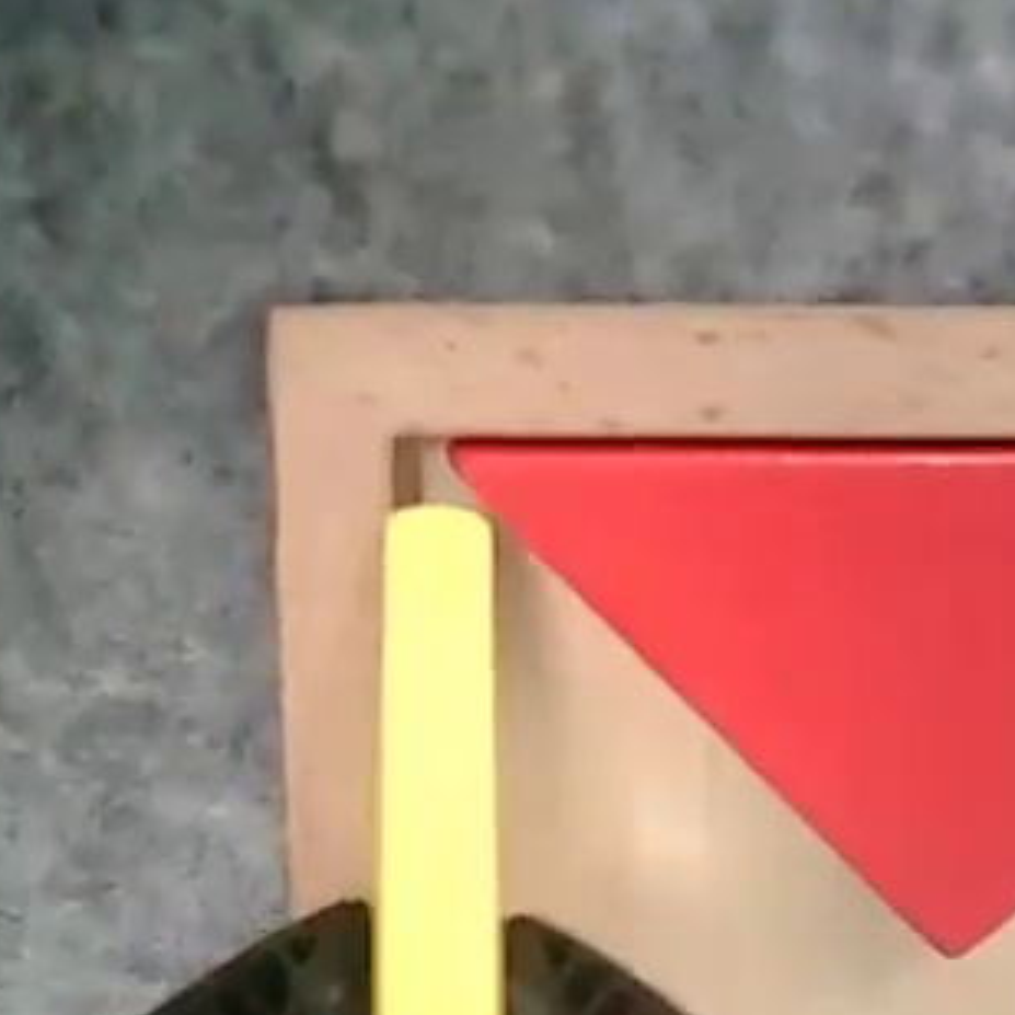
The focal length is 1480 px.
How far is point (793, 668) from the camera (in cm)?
13.3
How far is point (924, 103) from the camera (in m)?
0.12
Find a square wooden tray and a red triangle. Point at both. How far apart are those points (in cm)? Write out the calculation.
Square wooden tray: pixel (333, 596), depth ≈ 12.6 cm
Red triangle: pixel (967, 642), depth ≈ 13.3 cm
Gap across the image ≈ 5.6 cm
Depth gap = 13.3 - 12.6 = 0.7 cm
Total distance = √(gap across the image² + depth gap²) = √(5.6² + 0.7²) = 5.6 cm
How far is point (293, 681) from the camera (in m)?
0.13
